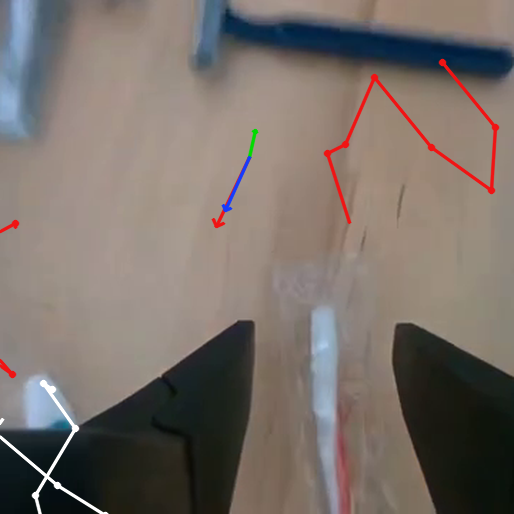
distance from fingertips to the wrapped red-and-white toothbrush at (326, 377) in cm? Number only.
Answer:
4.0
